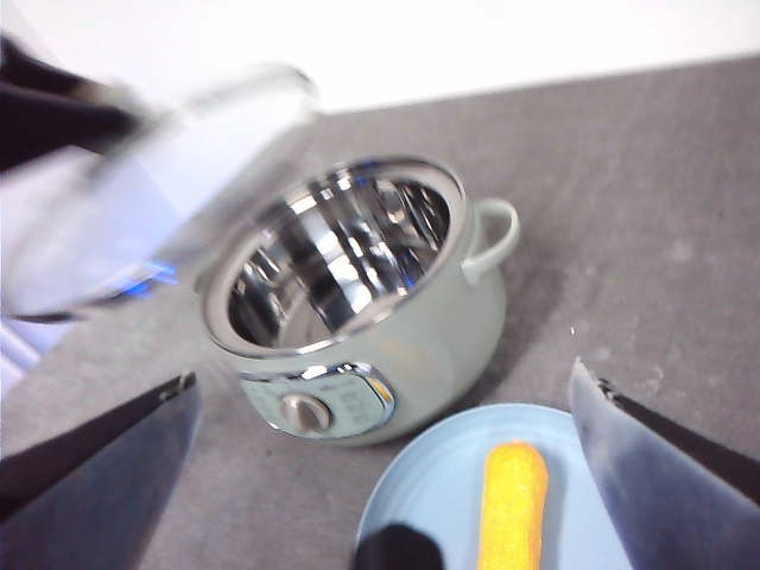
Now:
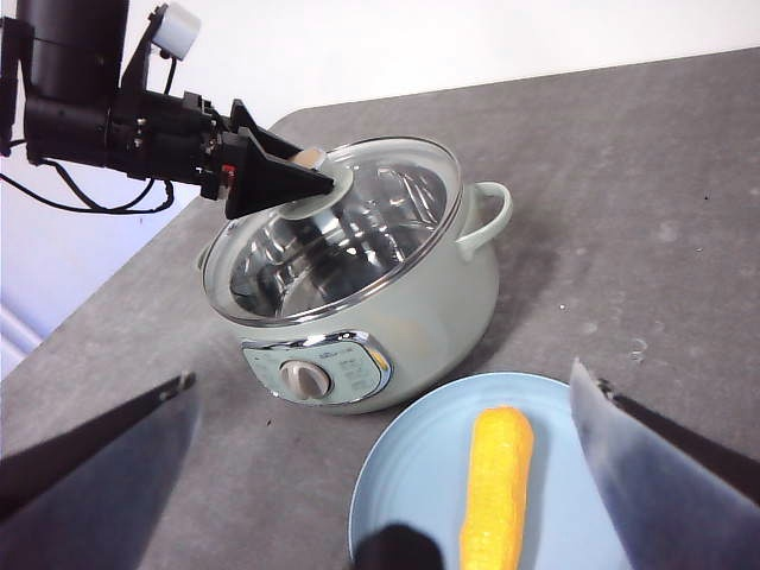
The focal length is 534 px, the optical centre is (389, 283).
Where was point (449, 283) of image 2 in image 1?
[455, 311]
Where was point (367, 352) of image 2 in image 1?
[369, 384]
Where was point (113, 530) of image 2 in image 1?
on the gripper
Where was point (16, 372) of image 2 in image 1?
[12, 394]
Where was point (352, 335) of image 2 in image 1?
[353, 367]
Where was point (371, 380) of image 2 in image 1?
[373, 413]
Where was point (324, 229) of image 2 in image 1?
[322, 247]
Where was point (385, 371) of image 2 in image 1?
[388, 403]
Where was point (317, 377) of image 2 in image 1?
[317, 410]
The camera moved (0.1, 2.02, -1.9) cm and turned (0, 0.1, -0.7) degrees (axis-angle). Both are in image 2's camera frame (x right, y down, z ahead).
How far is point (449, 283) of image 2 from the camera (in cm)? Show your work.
In image 1: (455, 311)
Lens distortion: small
Corrected for the turn = (455, 311) rotated by (0, -0.1, 0.7) degrees = (454, 312)
Shift in y = 312 - 283 = 29 px
Pixels from centre = 312 - 283 = 29 px
Depth = (focal length * move down - pixels from centre * move ahead) / shift = (534 * 2.02 - 29 * (-1.9)) / 29 = (1078.68 - (-55.1)) / 29 = 1133.78 / 29 = 39.1 cm
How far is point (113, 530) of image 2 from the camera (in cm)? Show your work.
In image 1: it moves with the camera, so can't triangulate
Depth by eye ≈ 9.4 cm
